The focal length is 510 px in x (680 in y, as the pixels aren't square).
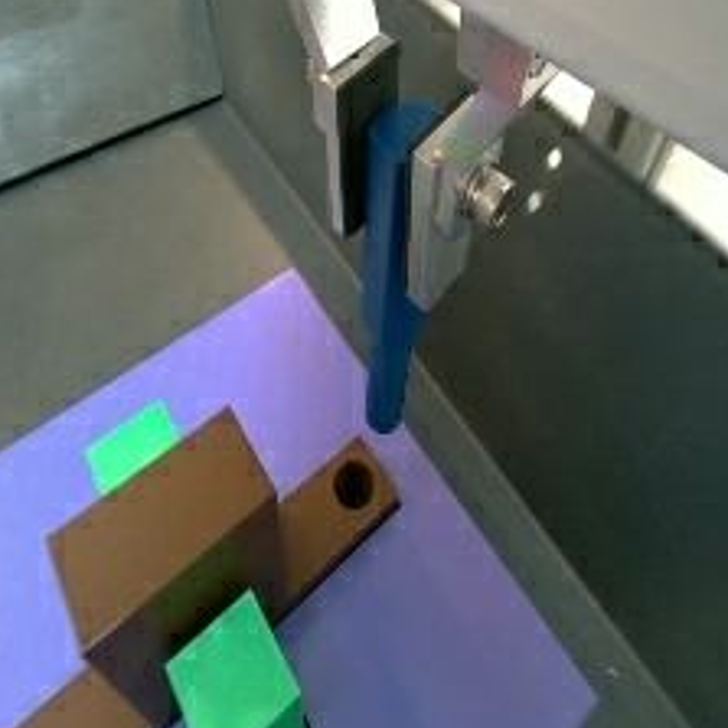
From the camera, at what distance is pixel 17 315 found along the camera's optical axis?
353mm

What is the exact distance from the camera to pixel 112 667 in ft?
0.484

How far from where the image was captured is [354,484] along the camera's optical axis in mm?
252

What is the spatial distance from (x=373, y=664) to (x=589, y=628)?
0.136 m

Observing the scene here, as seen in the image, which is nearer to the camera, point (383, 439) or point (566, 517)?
point (383, 439)

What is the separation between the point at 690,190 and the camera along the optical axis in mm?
218

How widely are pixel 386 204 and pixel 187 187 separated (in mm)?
332

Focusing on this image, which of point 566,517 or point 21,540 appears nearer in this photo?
point 21,540

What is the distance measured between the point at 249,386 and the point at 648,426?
200mm

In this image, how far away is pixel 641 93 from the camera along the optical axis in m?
0.063

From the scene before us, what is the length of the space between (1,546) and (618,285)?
0.296 meters

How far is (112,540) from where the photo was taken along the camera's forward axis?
0.488ft

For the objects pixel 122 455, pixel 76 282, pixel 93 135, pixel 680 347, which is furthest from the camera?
pixel 93 135

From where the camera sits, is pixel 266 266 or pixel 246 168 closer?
pixel 266 266

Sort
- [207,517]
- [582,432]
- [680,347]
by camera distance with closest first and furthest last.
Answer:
[207,517] < [680,347] < [582,432]

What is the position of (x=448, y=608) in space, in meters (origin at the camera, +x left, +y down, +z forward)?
(-0.037, 0.080, 0.224)

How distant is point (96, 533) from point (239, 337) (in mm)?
145

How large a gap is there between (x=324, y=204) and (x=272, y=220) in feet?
0.148

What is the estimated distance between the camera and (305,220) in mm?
414

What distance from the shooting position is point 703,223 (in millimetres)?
212

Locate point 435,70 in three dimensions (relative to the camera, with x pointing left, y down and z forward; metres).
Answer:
(-0.043, -0.131, 0.298)

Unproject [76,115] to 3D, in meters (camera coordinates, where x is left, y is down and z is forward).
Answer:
(0.245, -0.159, 0.429)

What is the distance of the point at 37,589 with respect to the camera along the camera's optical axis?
21.8 centimetres
